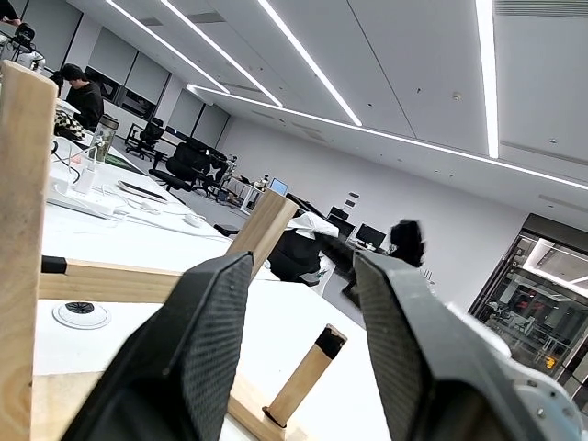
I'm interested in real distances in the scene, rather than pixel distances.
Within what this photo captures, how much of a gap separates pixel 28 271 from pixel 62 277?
2.2 cm

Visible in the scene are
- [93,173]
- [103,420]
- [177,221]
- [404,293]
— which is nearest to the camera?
[103,420]

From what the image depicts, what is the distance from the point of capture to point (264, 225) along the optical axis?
0.247 meters

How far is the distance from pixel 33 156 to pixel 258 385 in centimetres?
33.7

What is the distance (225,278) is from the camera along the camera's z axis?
2.97 inches

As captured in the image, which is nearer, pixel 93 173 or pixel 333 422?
pixel 333 422

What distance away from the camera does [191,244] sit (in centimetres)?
76.0

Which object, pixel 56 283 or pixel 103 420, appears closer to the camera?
pixel 103 420

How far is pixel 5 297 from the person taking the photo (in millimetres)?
137

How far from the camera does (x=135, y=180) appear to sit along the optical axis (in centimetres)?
114.6

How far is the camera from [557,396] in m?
0.162

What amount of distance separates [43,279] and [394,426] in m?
0.191

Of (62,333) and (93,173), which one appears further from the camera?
(93,173)

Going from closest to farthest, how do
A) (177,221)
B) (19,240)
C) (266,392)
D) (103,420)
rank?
(103,420) < (19,240) < (266,392) < (177,221)

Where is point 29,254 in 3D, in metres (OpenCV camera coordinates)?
(-0.136, 0.007, 0.139)

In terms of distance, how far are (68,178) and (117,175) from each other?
0.513 m

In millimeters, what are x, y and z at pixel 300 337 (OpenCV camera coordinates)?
(1, 191, 546)

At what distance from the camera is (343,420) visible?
382mm

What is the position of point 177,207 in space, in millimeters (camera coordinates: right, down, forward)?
(-467, -127, 1061)

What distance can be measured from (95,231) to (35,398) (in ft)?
1.461

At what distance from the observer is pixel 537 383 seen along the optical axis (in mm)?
169

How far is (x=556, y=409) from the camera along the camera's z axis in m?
0.156

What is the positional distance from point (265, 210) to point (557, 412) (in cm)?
23.8
